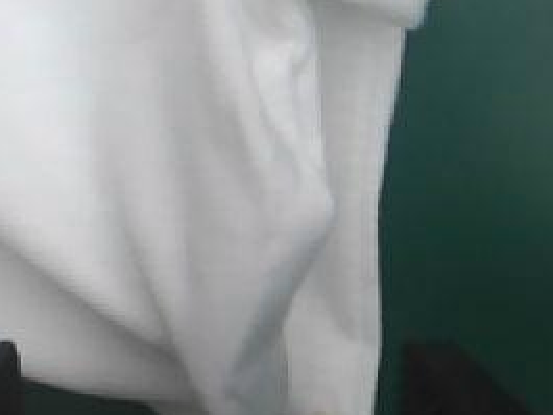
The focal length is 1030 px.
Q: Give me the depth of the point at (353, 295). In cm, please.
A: Roughly 16cm from the viewpoint.
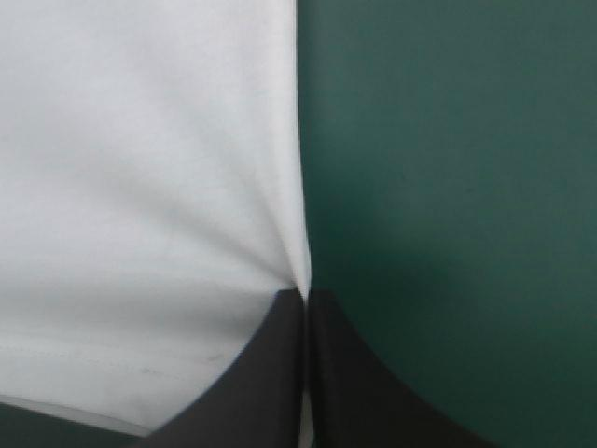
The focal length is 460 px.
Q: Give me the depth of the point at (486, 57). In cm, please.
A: Roughly 18cm from the viewpoint.
